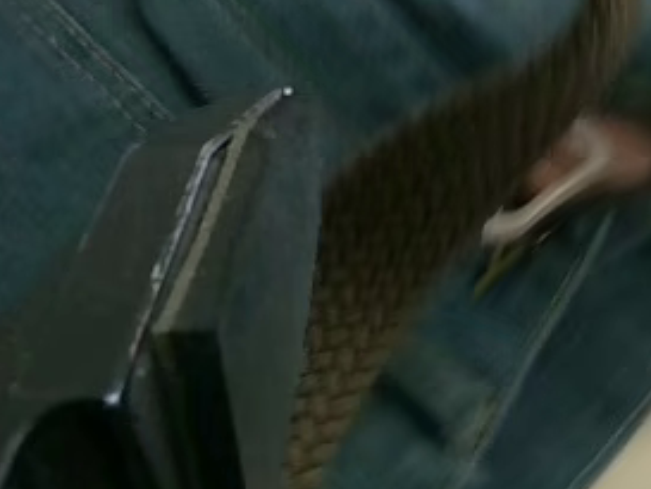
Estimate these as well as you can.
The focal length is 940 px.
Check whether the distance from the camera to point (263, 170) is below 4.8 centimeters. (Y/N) N.
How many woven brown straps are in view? There is one woven brown strap.
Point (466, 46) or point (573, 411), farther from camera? Point (466, 46).
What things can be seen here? Blue denim, a brown woven strap, a dark gripper part and a blurry pinkish and pale object are in view.
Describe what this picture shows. A blurry close-up shows a brown woven strap lying across dark blue denim, with a dark gripper part at the lower left and a pale, shiny object at the right.
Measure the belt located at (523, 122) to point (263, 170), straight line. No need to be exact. 13 centimeters.
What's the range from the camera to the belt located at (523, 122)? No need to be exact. 20 centimeters.
